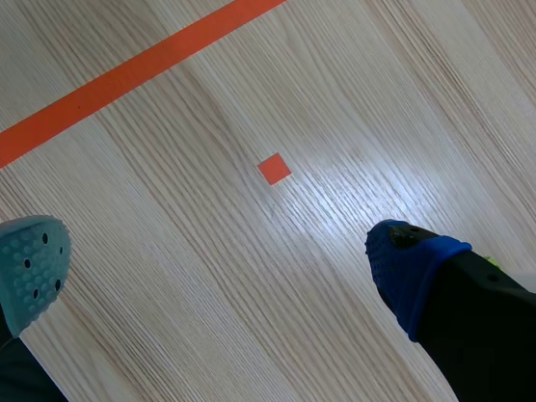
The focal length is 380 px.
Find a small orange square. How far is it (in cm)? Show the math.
Pixel: (274, 168)
Endpoints: (263, 177), (285, 162)
Size in pixels = √((285 − 263)² + (177 − 162)²) = 27 px
Actual size ≈ 2.1 cm
Depth = focal length × actual size / size in pixels = 380 × 2.1 / 27 = 29.6 cm
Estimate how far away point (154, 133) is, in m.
0.276
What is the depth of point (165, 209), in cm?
27.2
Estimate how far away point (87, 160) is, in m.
0.264
